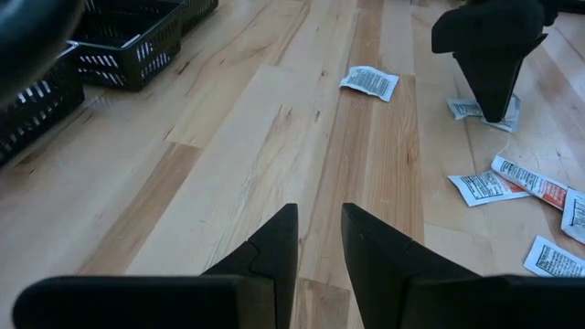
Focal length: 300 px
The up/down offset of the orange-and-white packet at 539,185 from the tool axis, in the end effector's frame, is 3.7cm down.
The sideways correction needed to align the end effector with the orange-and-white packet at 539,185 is 18.2cm to the right.
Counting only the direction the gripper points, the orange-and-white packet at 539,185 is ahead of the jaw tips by 11.5cm.
